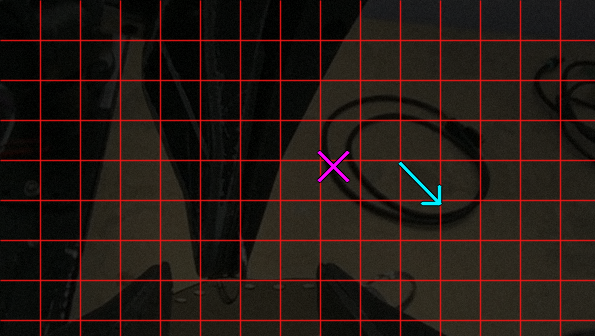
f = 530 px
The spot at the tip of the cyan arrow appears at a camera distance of 511 millimeters.
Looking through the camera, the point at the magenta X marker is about 518 millimeters away.
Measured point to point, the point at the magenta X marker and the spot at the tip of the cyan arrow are 106 millimeters apart.
